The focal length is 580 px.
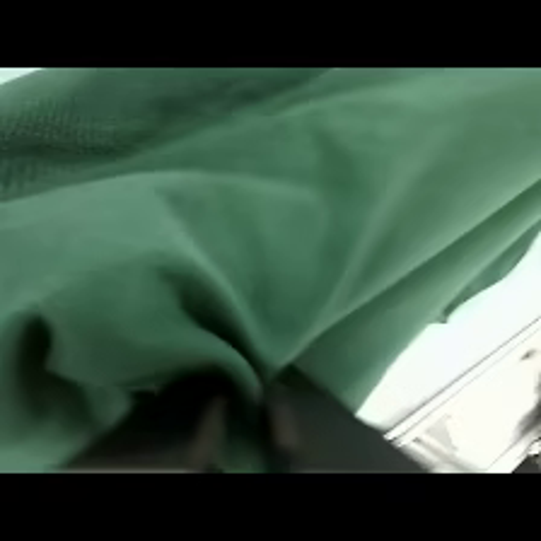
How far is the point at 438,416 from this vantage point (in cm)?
44.0

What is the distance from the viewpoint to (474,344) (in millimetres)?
444

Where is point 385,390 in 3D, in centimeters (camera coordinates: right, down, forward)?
(8.8, 7.3, 38.6)

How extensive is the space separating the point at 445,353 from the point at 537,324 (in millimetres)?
131

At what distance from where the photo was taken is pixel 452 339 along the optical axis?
1.380 ft

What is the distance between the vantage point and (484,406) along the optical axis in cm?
48.5

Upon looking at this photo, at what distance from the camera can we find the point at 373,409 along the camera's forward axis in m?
0.385

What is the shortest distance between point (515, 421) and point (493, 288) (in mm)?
173

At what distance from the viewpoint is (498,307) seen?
45.2 cm

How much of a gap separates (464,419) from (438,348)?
0.095 m

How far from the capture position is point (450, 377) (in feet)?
1.432

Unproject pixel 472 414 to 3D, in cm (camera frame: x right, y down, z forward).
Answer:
(18.0, 11.0, 47.6)

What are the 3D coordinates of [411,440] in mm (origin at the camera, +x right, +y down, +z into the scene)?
(117, 118, 426)

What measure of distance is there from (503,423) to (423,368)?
0.552ft

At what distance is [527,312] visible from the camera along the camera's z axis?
1.608ft

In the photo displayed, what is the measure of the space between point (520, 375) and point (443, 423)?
0.112 meters

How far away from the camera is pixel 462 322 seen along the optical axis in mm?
422
